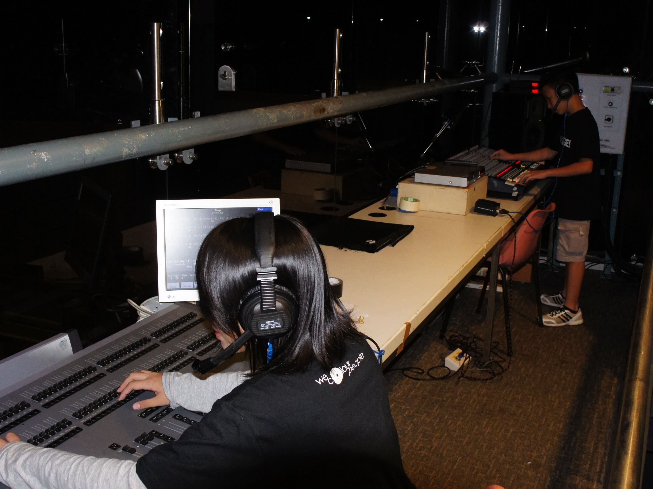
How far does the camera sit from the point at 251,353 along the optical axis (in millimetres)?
1301

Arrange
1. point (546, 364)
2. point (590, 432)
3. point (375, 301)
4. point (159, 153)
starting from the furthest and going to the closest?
point (546, 364), point (590, 432), point (375, 301), point (159, 153)

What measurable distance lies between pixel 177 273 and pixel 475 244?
52.7 inches

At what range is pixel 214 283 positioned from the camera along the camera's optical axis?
1.14 m

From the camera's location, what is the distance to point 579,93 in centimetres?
394

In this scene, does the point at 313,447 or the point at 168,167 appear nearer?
the point at 313,447

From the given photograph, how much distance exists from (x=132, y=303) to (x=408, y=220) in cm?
156

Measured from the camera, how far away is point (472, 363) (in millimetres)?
3317

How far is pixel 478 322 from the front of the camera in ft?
12.6

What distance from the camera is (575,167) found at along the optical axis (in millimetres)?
3496

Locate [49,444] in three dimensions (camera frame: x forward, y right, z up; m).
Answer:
(1.27, -0.52, -0.38)

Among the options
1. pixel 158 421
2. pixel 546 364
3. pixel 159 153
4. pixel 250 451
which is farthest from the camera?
pixel 546 364

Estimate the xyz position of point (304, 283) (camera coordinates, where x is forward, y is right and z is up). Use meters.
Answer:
(1.15, -0.04, -0.07)

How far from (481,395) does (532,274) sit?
1.64 meters

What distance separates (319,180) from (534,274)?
1.55m

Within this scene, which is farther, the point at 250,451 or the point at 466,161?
the point at 466,161

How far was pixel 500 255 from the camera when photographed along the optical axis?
3.32 metres

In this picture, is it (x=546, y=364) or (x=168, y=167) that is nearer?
(x=168, y=167)

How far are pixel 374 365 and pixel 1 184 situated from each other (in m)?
0.76

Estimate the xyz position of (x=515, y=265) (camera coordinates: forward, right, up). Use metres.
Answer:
(3.39, 0.97, -0.11)

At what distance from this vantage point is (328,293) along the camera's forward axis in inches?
47.5

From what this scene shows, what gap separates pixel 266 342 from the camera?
118 cm

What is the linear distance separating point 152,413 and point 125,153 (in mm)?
573
